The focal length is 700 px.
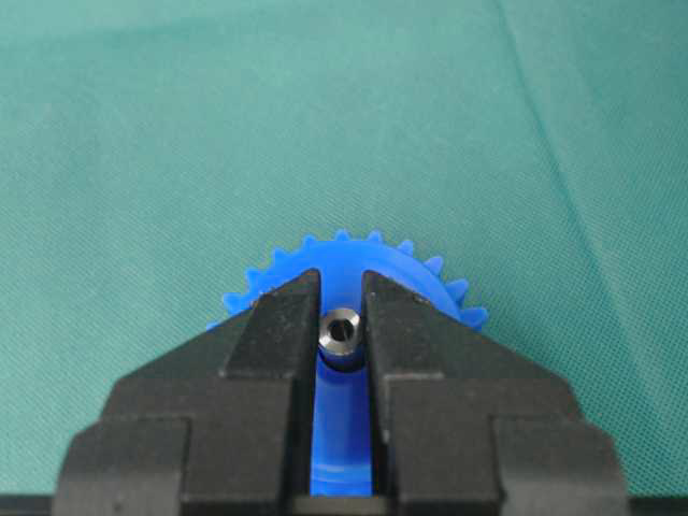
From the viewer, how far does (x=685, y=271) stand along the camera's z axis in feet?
0.730

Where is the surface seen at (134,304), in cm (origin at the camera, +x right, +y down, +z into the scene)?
(-6.6, 1.2, 22.4)

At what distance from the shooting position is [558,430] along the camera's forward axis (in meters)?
0.082

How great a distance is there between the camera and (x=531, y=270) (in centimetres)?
22.5

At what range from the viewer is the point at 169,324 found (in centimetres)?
22.1

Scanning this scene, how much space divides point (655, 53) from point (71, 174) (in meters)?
0.218

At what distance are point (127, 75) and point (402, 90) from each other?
10.4cm

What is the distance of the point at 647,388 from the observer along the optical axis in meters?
0.207

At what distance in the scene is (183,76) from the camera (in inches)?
10.37

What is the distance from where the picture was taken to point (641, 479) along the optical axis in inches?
7.73

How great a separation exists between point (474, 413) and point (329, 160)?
0.558 ft

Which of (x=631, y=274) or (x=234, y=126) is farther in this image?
(x=234, y=126)

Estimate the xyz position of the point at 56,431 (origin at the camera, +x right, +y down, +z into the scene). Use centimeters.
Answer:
(-8.4, 4.9, 20.8)

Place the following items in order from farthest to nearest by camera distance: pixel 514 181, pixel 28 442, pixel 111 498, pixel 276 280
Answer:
pixel 514 181
pixel 28 442
pixel 276 280
pixel 111 498

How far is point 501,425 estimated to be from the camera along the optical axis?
0.272ft

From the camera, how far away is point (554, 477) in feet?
0.259

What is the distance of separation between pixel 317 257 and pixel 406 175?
0.240 feet

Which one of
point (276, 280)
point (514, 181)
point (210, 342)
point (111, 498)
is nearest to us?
point (111, 498)

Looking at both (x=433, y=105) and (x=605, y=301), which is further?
(x=433, y=105)

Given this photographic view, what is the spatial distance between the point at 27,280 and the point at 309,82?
12.1 centimetres

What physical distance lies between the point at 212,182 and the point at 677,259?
0.514ft

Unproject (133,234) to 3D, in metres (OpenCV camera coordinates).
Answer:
(-0.069, -0.011, 0.235)

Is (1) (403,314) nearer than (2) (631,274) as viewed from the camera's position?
Yes
